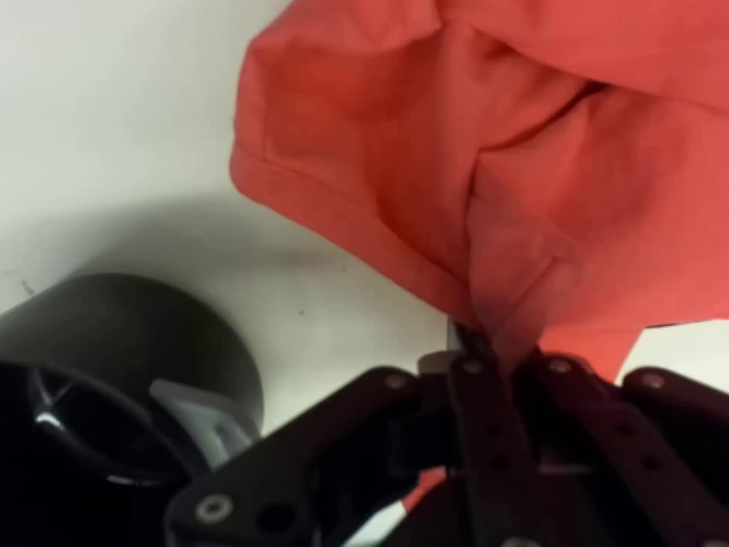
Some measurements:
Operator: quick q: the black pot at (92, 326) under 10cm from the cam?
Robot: No
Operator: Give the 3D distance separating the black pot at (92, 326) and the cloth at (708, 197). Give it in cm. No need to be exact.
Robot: ~19cm
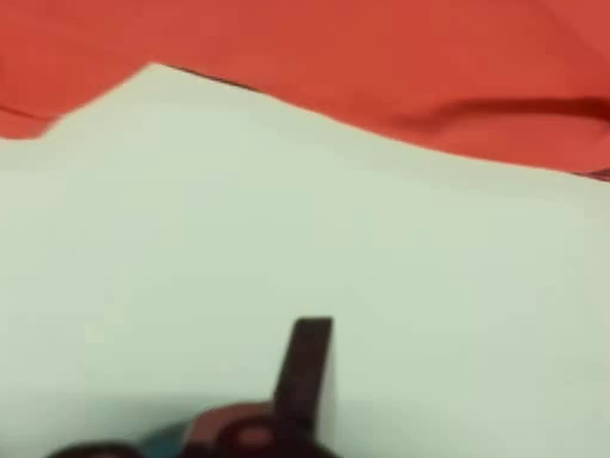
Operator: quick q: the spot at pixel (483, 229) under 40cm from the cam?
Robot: Yes
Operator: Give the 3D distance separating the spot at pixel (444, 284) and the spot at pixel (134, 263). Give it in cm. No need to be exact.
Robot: ~11cm
